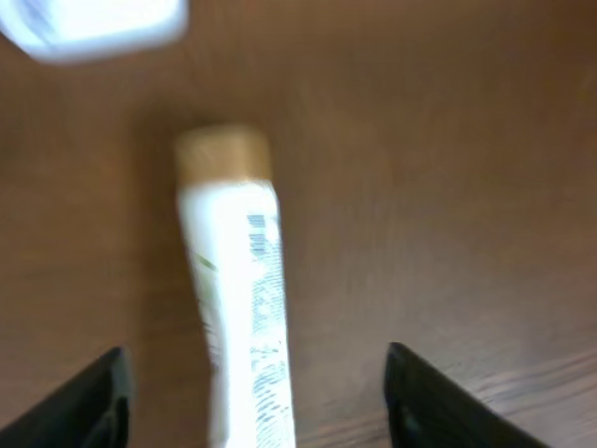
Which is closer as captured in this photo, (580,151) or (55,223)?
(55,223)

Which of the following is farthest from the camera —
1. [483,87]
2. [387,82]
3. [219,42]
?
[483,87]

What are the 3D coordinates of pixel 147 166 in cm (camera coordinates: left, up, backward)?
(8.3, 3.2, -21.4)

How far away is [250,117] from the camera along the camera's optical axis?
0.232 m

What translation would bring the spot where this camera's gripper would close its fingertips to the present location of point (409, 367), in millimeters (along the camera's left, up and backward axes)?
(-32, 6, 13)

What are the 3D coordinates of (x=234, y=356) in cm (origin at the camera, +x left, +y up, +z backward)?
(2.8, -5.7, -17.2)

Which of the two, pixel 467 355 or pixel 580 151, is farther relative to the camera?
pixel 580 151

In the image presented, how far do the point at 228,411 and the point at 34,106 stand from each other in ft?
0.598

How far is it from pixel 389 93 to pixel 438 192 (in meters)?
0.069

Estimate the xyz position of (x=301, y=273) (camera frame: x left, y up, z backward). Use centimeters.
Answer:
(-0.1, -2.8, -23.6)

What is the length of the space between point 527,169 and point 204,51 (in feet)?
0.735

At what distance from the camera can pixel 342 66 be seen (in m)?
0.251

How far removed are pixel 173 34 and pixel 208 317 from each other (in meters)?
0.159

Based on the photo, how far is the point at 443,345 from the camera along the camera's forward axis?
259 mm

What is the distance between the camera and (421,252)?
25.9cm

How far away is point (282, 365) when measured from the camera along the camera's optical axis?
7.38 inches

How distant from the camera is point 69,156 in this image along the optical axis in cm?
20.3

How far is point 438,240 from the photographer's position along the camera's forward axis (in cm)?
26.3

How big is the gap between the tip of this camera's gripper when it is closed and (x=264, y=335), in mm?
88

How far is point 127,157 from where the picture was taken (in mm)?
211

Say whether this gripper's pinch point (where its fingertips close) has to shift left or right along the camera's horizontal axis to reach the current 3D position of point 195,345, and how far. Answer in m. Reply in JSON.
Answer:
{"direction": "left", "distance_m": 0.046}

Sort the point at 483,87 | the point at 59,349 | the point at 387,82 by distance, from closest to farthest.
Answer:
the point at 59,349 < the point at 387,82 < the point at 483,87

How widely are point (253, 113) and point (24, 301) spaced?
6.25 inches

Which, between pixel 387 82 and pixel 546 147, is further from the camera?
pixel 546 147

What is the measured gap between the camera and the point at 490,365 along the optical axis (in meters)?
0.268

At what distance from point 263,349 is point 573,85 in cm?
28.5

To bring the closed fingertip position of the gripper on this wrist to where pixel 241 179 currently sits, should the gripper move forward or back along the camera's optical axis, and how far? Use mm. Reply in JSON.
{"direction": "forward", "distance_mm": 85}
